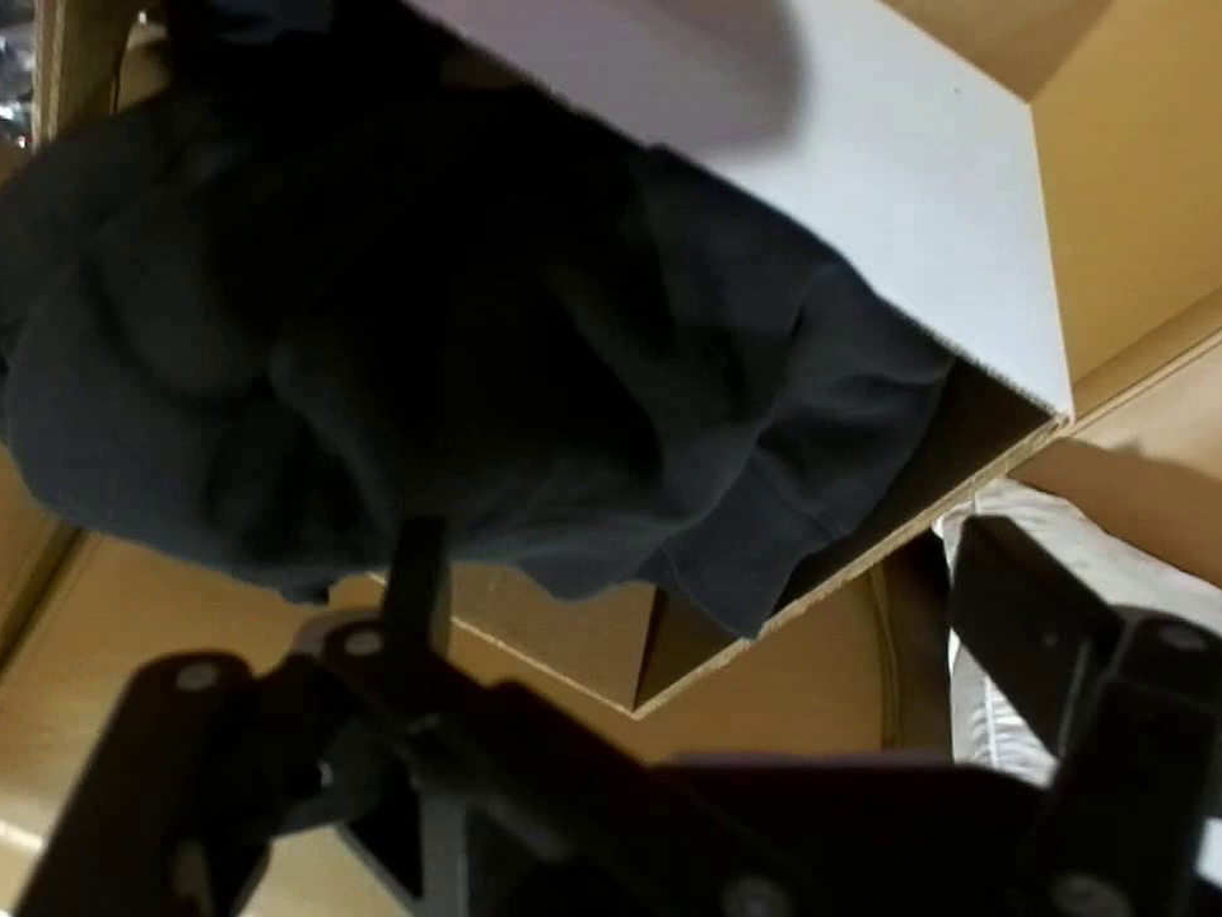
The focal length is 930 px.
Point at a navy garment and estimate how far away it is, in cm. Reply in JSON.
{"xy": [343, 307], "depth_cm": 26.9}
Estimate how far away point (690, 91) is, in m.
0.330
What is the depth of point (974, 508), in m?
0.730
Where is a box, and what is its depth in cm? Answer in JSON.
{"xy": [982, 199], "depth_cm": 39.4}
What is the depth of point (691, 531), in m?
0.397
